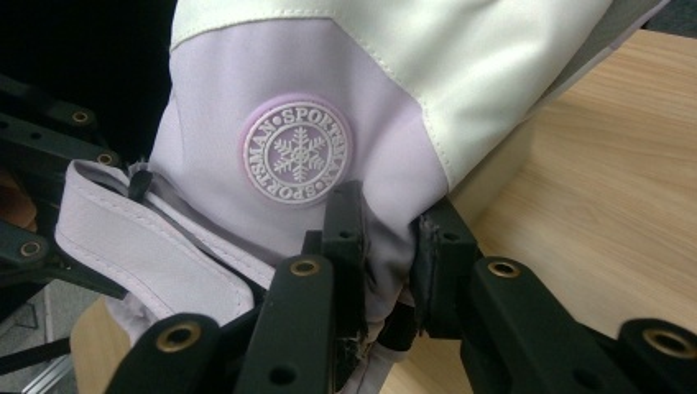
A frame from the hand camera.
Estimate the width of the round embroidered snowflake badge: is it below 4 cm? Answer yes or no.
yes
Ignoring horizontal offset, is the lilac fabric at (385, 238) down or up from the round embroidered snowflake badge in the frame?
down
